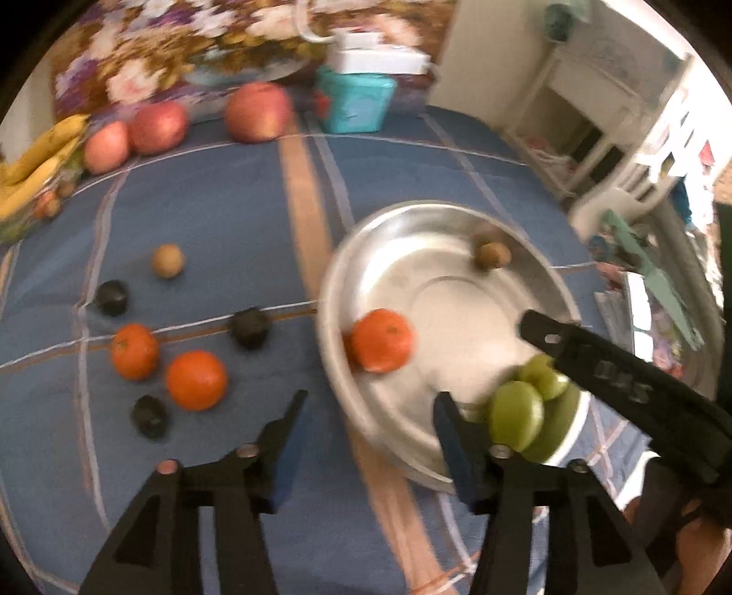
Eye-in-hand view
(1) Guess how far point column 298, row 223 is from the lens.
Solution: 23.0cm
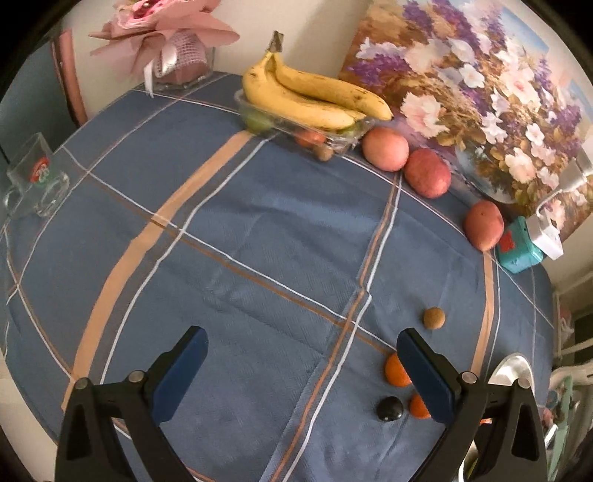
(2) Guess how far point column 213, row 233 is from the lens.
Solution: 23.0cm
